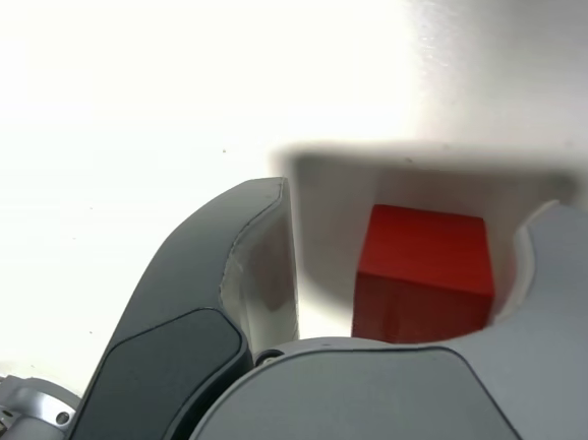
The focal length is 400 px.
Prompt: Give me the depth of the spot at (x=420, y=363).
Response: 2in

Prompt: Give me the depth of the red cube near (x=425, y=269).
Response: 5in

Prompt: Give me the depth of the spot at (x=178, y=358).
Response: 3in

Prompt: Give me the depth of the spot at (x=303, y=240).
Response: 7in

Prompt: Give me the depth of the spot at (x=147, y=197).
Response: 7in

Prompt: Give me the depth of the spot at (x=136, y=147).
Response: 7in

